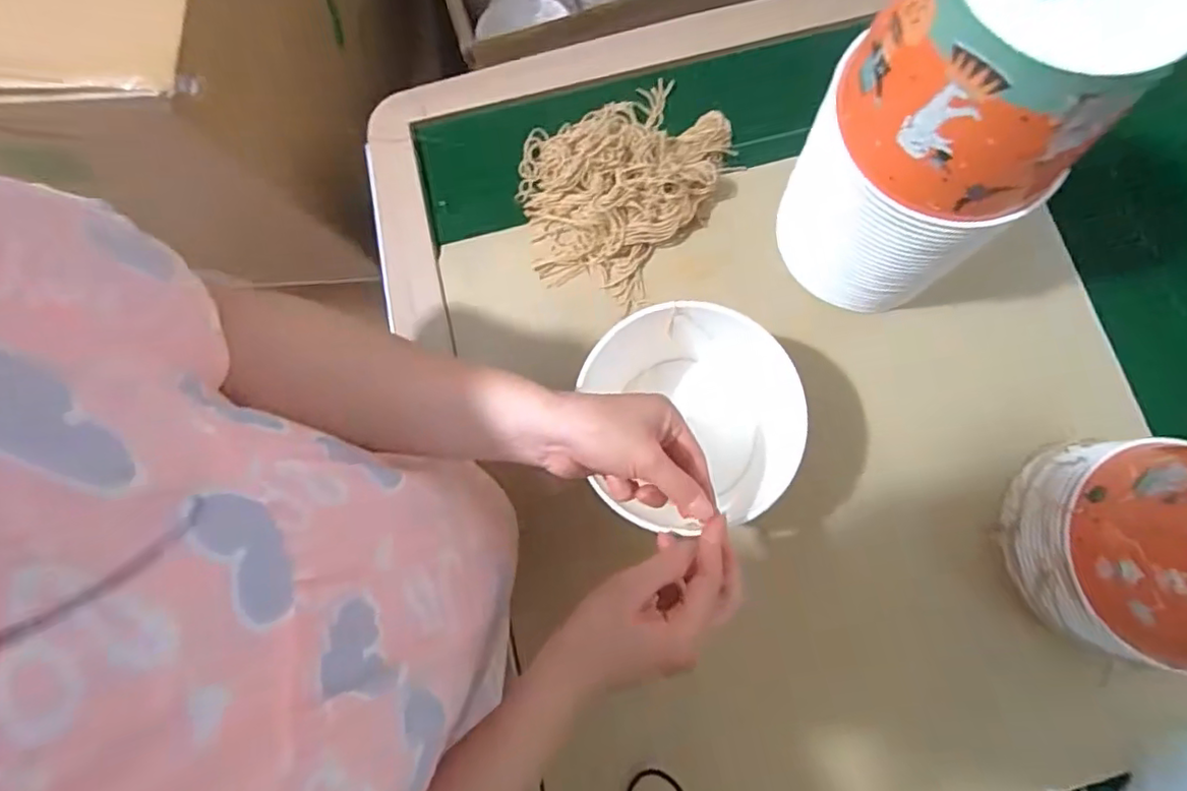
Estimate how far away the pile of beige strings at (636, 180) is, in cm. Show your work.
Opposite edges: (626, 100), (626, 309)
Real span ≈ 20.5 cm
Span in the image = 309 - 100 = 209 px
Focal length ≈ 620 px
Distance from the camera = focal length * real span / span in the image = 620 * 20.5 / 209 = 60.8 cm
